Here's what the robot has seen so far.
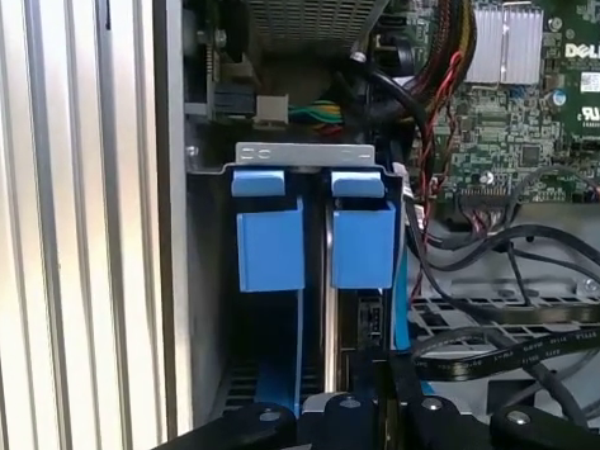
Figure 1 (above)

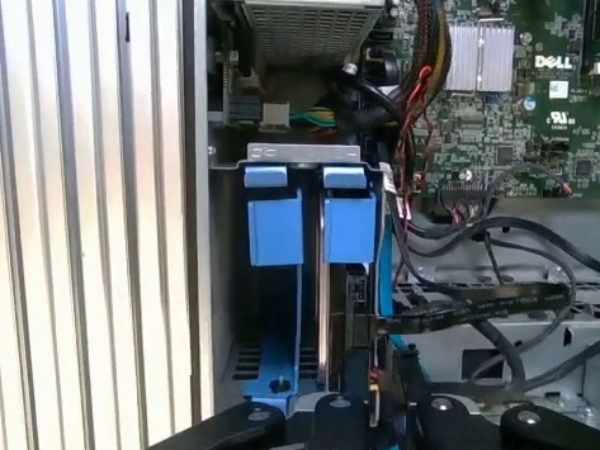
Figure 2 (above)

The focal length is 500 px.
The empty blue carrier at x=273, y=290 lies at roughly 34 cm from the camera.
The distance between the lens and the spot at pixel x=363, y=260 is 20 cm.
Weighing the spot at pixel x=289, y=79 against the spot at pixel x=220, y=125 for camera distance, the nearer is the spot at pixel x=220, y=125.
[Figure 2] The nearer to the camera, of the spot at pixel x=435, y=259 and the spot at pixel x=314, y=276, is the spot at pixel x=314, y=276.
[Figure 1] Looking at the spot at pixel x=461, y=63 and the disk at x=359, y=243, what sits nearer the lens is the disk at x=359, y=243.
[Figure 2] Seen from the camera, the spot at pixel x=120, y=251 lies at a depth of 36 cm.
